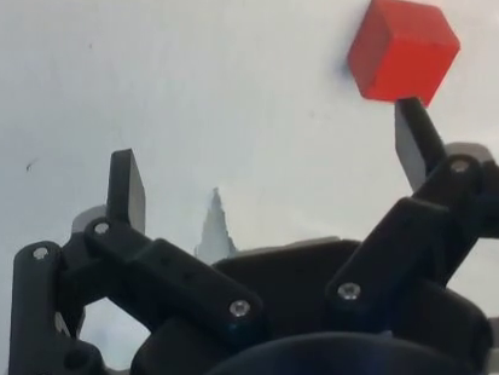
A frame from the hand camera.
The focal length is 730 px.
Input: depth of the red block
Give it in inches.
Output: 18.5
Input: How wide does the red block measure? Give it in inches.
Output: 2.5
